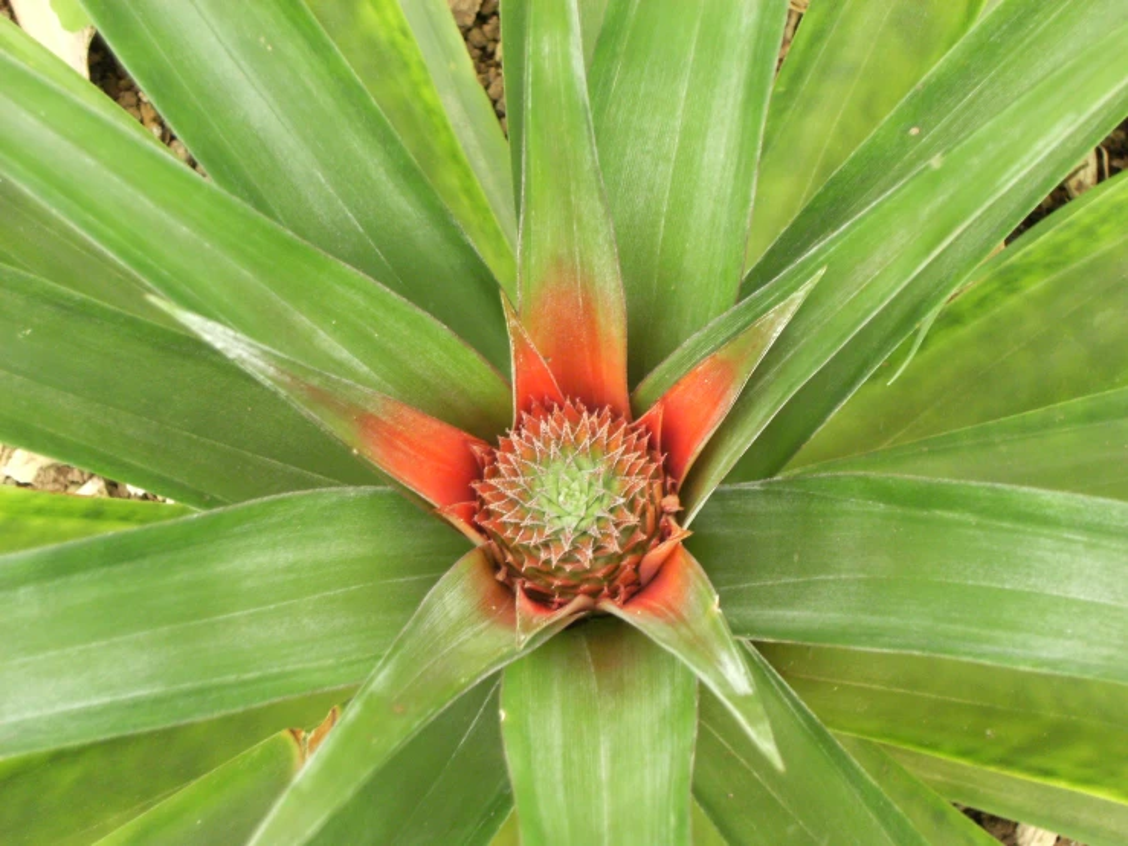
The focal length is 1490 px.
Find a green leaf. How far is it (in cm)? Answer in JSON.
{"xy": [364, 419], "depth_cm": 40.9}
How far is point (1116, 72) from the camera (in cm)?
37.6
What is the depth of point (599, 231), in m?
0.44
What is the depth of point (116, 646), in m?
0.41
